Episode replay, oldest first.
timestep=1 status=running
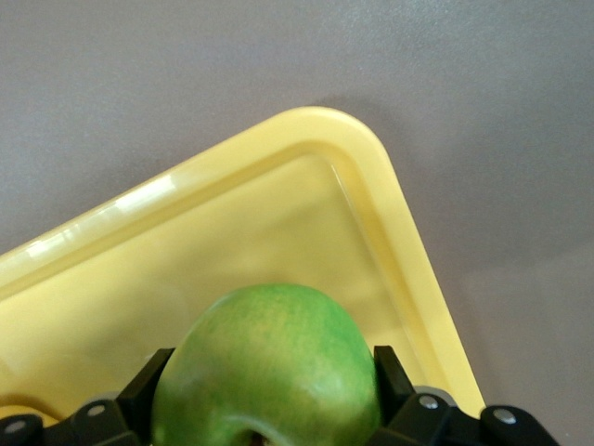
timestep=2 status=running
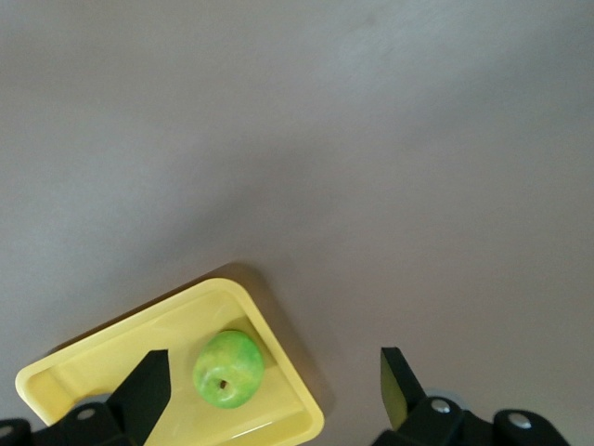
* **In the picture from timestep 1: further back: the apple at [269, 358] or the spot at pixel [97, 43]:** the spot at pixel [97, 43]
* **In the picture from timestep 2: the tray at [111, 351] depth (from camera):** 0.459 m
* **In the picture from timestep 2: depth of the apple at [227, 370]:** 0.391 m
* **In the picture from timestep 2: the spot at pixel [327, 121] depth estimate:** 0.374 m
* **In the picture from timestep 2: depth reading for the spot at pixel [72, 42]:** 0.353 m
